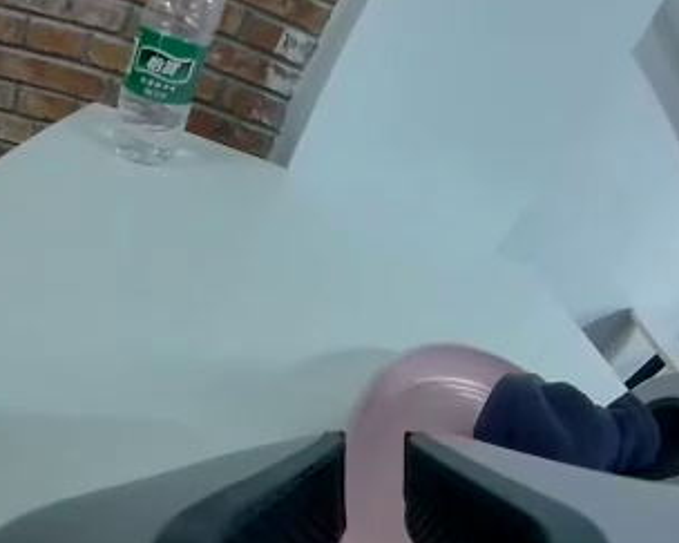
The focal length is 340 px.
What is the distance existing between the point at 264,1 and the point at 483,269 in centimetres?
56.0

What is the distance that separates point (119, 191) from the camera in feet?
0.814

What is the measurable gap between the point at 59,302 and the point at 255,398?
0.120 meters

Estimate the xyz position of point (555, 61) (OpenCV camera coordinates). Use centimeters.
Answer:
(31.5, -31.8, 39.5)

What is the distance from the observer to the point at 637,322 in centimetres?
117.6

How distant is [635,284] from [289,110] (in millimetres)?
1610

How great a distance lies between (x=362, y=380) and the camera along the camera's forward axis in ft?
0.723

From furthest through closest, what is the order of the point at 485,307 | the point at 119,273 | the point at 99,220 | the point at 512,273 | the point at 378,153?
1. the point at 512,273
2. the point at 378,153
3. the point at 485,307
4. the point at 99,220
5. the point at 119,273

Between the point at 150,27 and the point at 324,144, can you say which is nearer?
the point at 150,27

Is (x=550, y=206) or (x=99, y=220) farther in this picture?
(x=550, y=206)

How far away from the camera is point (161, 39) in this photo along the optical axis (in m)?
0.225

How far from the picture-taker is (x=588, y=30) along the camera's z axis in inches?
14.34

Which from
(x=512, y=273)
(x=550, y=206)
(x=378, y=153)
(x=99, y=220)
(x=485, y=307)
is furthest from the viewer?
(x=550, y=206)

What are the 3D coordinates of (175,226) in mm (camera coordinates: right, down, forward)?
(-128, -35, 250)

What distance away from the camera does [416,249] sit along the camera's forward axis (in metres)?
0.444

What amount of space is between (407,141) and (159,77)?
1.056 feet

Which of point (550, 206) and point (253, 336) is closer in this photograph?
point (253, 336)

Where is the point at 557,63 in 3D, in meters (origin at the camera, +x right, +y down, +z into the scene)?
(0.320, -0.316, 0.398)

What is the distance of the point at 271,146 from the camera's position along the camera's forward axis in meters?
0.607

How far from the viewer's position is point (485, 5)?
1.122 feet

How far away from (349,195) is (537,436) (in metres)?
0.397

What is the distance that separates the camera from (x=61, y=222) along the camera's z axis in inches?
7.65

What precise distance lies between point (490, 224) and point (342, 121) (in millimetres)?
327
